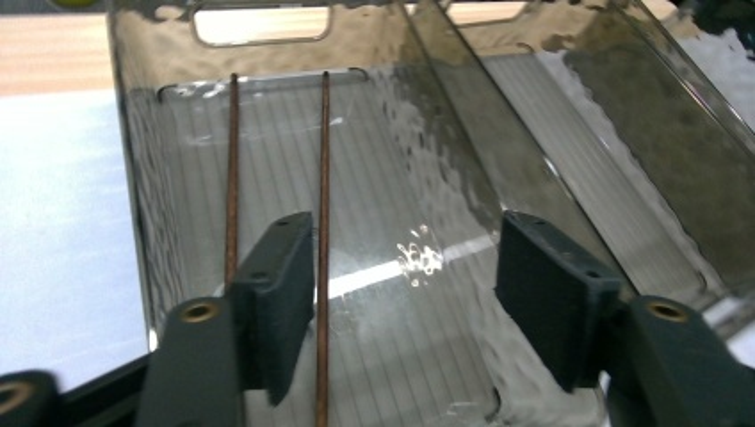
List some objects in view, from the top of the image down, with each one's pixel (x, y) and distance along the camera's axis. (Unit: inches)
1. clear plastic bin: [428, 153]; 9.3 in
2. clear plastic bin: [659, 162]; 11.7 in
3. brown wooden stick: [232, 191]; 9.0 in

